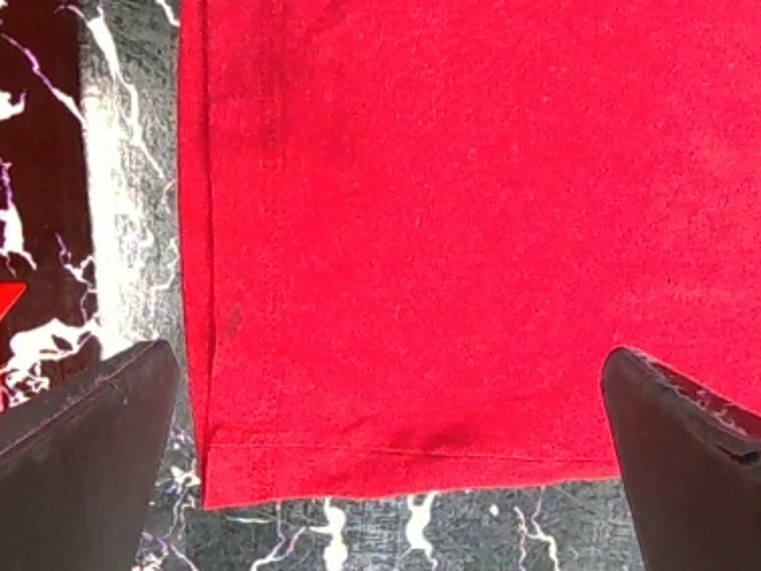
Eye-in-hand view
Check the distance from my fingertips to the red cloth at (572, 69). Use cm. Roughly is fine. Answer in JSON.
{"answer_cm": 16}

